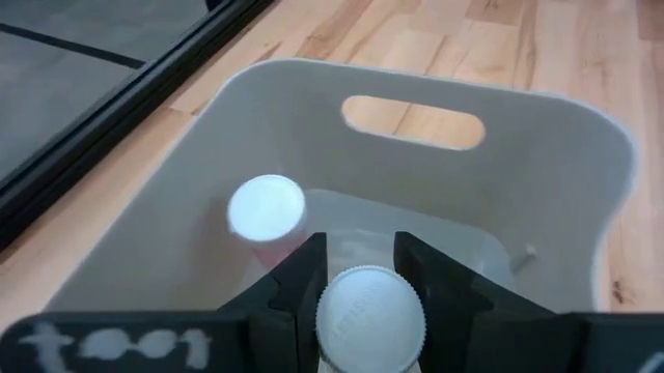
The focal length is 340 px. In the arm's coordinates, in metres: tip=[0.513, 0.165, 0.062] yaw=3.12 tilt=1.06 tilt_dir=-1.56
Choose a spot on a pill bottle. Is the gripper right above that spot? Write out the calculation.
Pill bottle: pixel (369, 317)
Spot straight below the gripper: (364, 316)
Gap right in the picture ≈ 0.000 m
Gap up in the picture ≈ -0.030 m
Picture right, in the arm's axes = (cos(yaw), sin(yaw)) = (cos(3.12), sin(3.12)) = (-1.000, 0.022)
Picture up, in the arm's axes = (-sin(yaw), cos(yaw)) = (-0.022, -1.000)
Move = gap right * picture right + gap up * picture up = 0.000 * (-1.000, 0.022) + (-0.030) * (-0.022, -1.000) = (0.001, 0.030) m
Goal = tip + move = (0.513, 0.165) + (0.001, 0.030) = (0.514, 0.195) m
Distance to move = sqrt(0.001^2 + 0.030^2) = 0.030 m
Lined up (within 0.02 m)? 0.030 >= 0.02, so no
